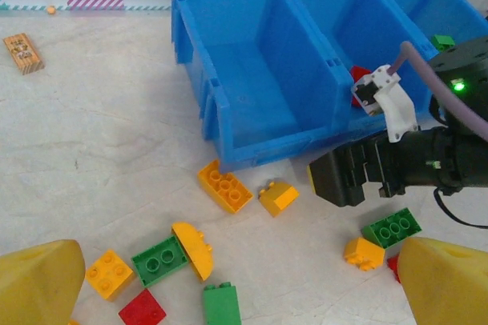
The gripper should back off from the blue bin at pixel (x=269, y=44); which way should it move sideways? Left.
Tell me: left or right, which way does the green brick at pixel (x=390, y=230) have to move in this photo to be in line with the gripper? Left.
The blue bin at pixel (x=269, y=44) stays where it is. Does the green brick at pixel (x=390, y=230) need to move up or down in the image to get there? Up.
